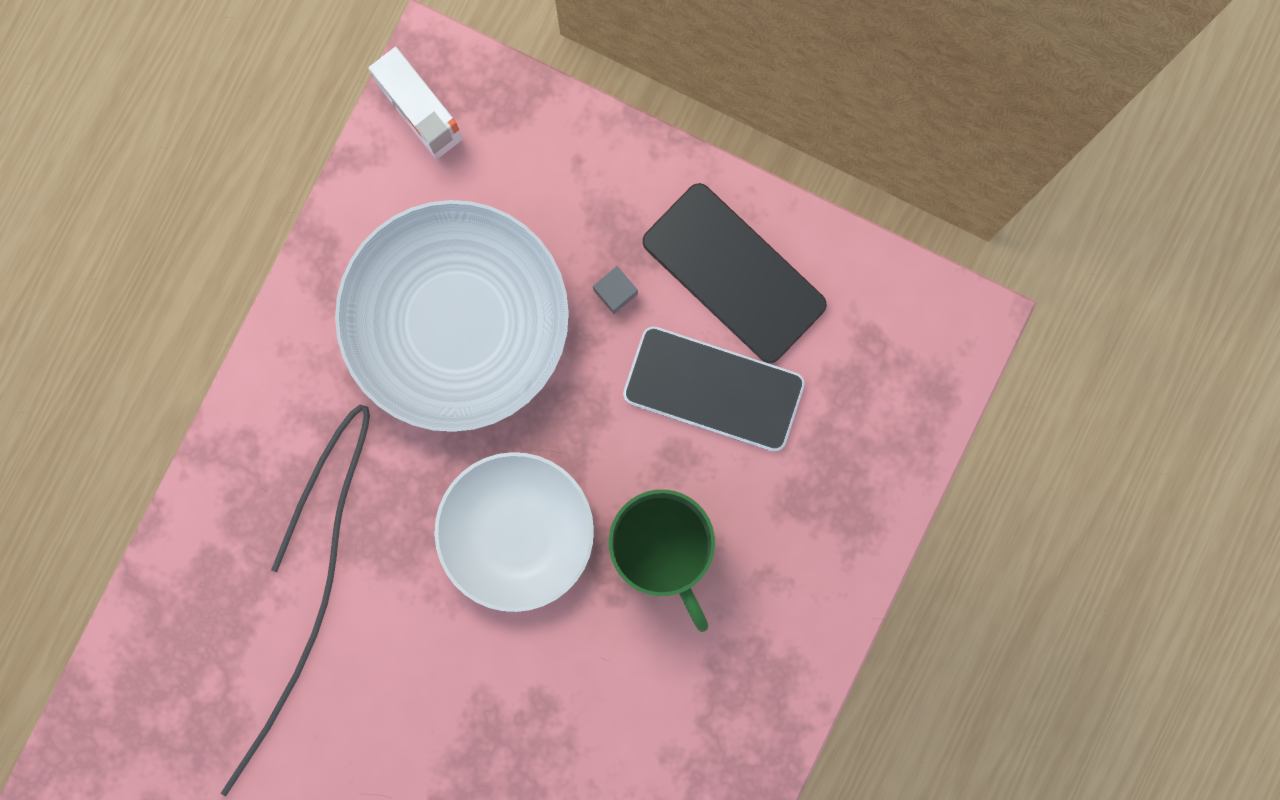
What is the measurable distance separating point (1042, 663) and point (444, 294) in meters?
1.14

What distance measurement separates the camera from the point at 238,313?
8.347ft

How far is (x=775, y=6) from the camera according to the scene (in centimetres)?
203.6

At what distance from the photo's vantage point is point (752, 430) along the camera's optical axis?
1661 mm

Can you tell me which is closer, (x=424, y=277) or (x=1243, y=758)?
(x=424, y=277)

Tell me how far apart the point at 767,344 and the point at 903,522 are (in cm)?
18.7

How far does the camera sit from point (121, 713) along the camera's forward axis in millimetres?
1649

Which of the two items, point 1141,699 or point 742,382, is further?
point 1141,699

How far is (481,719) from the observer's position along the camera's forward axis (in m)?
1.65

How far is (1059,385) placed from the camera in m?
2.53

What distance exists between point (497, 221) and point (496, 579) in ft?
0.97

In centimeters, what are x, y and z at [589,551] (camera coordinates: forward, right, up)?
(163.2, -4.1, -12.4)

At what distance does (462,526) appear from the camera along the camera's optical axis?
1654 millimetres

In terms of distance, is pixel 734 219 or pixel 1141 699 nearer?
pixel 734 219

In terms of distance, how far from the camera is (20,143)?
100.98 inches

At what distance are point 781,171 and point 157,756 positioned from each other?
4.041 ft

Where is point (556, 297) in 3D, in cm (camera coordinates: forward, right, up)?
(164.5, -6.9, 8.5)
